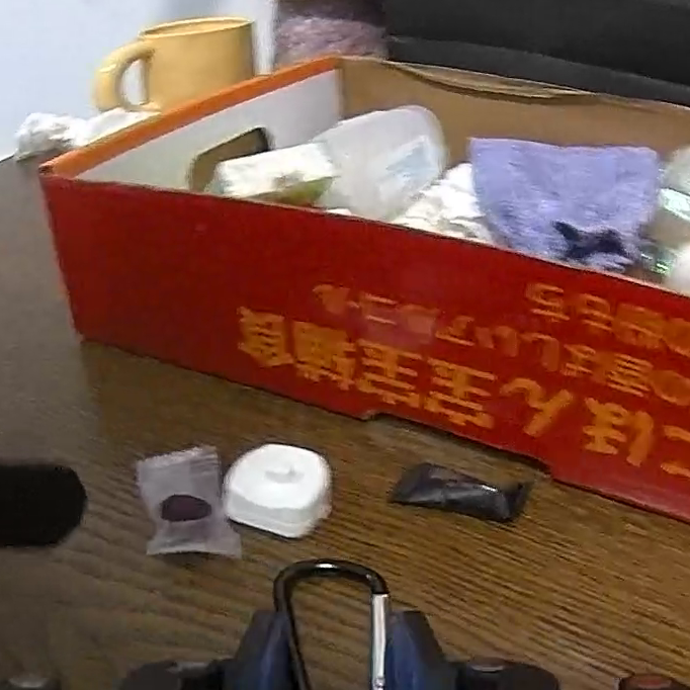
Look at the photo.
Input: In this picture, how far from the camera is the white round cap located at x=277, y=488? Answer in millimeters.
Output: Roughly 206 mm
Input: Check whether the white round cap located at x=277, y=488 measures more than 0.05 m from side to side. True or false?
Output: False
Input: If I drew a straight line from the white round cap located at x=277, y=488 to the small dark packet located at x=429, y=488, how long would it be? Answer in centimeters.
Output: Roughly 4.3 cm
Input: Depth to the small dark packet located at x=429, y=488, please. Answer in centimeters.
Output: Roughly 21.2 cm
